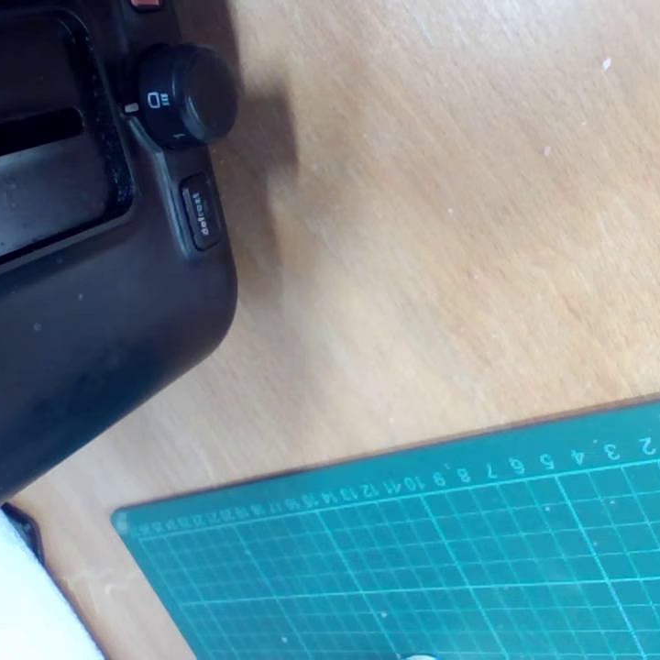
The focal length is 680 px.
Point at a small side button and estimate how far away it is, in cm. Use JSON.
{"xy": [199, 195], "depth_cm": 28.3}
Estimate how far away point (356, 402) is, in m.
0.36
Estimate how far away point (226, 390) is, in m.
0.41
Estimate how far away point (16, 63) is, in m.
0.22
